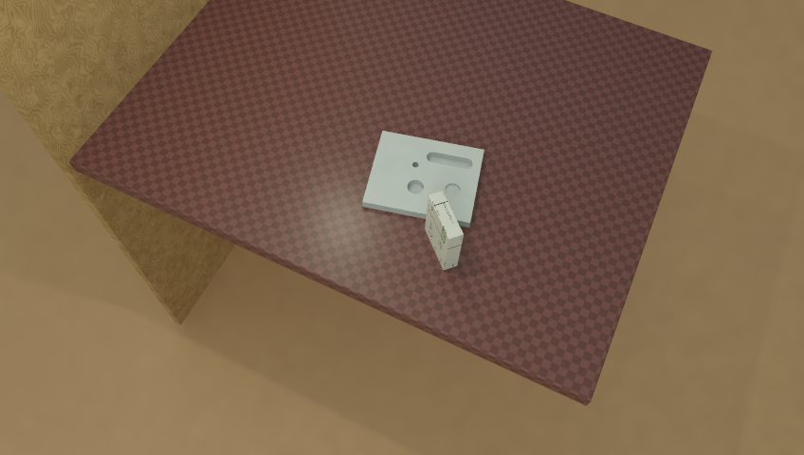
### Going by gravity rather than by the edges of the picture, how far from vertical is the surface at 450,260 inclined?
0 degrees

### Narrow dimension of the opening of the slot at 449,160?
2.2 centimeters

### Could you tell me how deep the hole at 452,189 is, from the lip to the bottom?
0.5 centimeters

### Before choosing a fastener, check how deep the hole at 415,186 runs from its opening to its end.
1.4 centimeters

